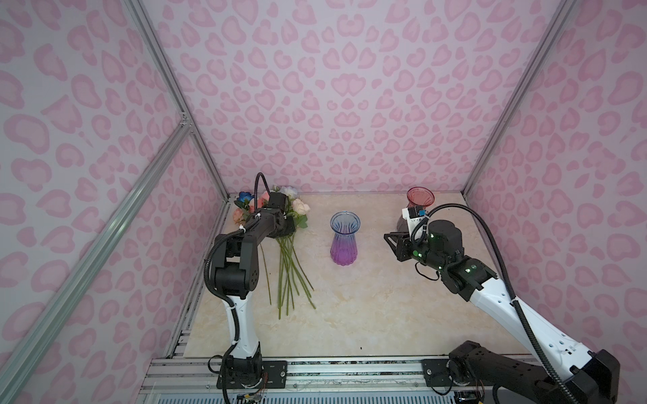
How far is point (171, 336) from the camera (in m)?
0.87
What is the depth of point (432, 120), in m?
0.99
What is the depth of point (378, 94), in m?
0.92
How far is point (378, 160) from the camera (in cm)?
112.8
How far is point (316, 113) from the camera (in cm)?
96.7
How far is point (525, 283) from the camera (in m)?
0.91
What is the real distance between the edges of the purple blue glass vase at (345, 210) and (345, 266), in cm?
23.9
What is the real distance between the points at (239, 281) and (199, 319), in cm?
45.0
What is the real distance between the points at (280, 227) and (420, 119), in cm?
67.5
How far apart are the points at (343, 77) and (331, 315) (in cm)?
82.3
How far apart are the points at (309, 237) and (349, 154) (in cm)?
40.2
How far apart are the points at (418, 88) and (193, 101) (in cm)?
81.5
